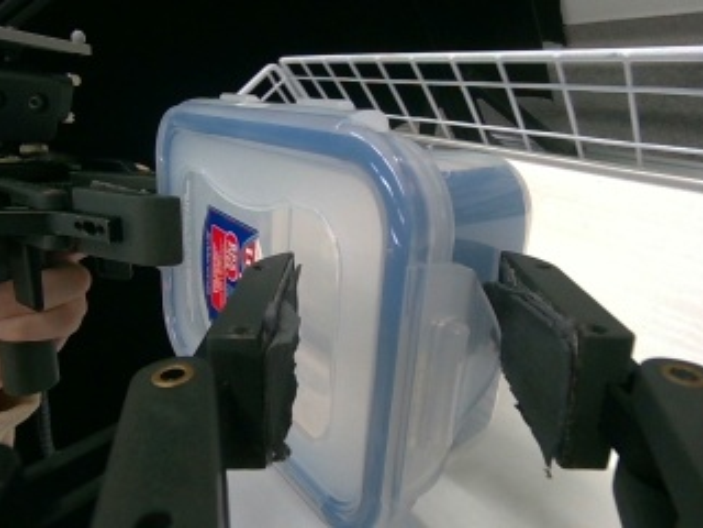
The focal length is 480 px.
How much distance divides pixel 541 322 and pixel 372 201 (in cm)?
3.4

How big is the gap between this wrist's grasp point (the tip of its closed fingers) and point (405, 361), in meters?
0.03

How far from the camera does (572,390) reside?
0.229 feet

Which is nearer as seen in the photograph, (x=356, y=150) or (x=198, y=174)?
(x=356, y=150)

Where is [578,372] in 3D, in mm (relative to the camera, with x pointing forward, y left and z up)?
(69, -33, -16)

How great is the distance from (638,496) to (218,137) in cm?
12.0

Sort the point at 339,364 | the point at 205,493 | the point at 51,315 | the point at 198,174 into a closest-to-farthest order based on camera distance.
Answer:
the point at 205,493, the point at 339,364, the point at 198,174, the point at 51,315

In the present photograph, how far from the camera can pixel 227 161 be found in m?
0.13

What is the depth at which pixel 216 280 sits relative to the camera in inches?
5.79

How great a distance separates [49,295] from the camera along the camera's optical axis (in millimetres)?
215

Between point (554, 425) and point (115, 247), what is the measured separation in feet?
0.49

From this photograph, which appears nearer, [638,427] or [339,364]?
[638,427]

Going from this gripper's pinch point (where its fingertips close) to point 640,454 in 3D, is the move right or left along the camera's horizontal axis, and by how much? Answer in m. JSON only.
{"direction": "right", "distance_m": 0.029}

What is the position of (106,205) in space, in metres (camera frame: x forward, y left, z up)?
(0.162, 0.083, 0.020)

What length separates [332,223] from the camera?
0.09 m

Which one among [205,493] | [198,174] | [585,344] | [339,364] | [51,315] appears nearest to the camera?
[205,493]

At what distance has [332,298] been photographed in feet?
0.29

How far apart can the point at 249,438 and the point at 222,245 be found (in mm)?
77

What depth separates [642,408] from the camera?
0.06 m

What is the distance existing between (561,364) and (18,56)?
0.25 m

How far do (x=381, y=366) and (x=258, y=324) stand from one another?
2.4 cm

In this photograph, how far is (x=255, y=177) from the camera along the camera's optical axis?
0.11 m

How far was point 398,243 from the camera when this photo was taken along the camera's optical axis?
0.07 meters

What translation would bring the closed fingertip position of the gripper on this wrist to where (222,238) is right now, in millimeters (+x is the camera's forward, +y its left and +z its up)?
(25, 47, 14)

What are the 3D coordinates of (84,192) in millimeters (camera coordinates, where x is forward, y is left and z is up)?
(165, 92, 25)

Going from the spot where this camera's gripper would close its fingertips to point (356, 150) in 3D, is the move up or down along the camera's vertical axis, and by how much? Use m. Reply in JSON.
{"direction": "up", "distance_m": 0.025}

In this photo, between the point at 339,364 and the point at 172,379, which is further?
the point at 339,364
